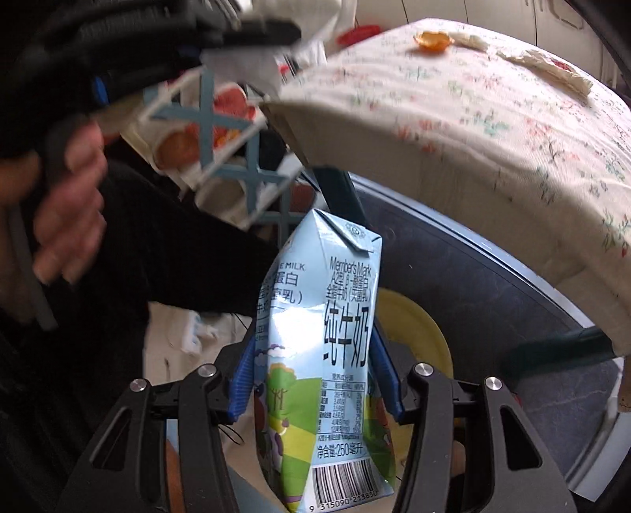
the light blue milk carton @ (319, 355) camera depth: 9.1 centimeters
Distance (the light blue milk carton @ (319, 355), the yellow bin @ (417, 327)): 20.6 centimeters
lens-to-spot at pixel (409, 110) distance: 13.4 centimeters
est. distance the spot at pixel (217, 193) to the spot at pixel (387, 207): 42.2 centimeters
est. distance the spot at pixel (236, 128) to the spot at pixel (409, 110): 34.2 centimeters
